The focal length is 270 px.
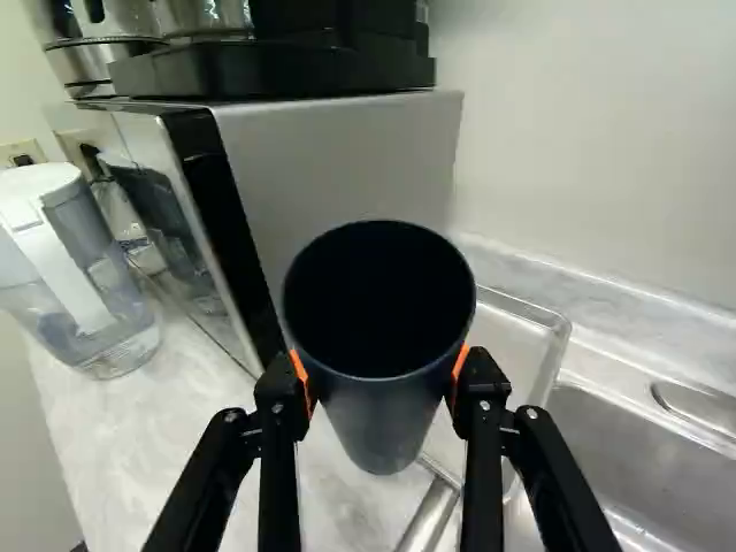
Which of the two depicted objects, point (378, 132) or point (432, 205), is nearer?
point (378, 132)

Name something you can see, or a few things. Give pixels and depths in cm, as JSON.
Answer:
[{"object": "silver metal sink", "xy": [634, 472], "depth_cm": 36.2}]

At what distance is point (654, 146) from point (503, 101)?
0.20m

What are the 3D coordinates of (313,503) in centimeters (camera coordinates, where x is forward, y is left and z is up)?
(27.2, 6.6, -21.6)

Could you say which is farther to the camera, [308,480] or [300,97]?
[308,480]

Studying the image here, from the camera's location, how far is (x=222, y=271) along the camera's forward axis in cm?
19.7

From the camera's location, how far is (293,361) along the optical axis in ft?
0.43

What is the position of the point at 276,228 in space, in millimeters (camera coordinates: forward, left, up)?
(215, 81, 46)

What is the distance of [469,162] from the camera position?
471 mm

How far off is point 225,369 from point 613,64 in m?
0.64

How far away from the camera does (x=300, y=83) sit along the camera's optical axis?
21.4 centimetres

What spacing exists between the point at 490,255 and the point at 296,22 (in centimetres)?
42.5

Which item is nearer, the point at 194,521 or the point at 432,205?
the point at 194,521

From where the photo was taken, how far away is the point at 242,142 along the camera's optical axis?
0.564ft

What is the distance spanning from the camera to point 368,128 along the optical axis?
25.4cm

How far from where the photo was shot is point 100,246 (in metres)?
0.30

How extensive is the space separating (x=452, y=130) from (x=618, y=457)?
50.8 cm

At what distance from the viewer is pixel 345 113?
0.23 m
